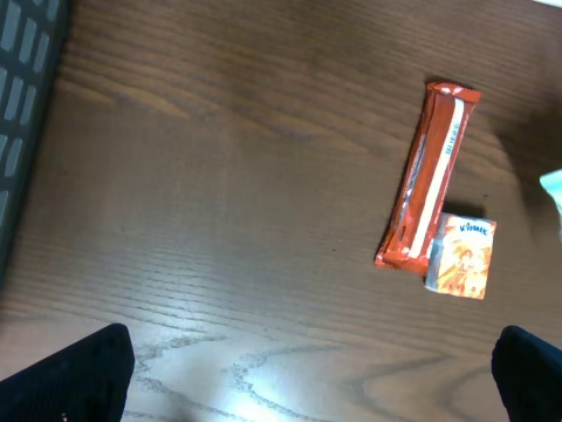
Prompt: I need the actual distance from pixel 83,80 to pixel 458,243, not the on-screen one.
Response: 34.7cm

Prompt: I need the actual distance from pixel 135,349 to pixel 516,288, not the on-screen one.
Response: 37.4cm

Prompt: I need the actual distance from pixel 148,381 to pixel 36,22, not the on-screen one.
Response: 28.5cm

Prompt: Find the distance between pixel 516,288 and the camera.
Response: 37.6cm

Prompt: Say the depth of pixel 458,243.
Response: 33.4cm

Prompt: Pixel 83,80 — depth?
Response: 31.7cm

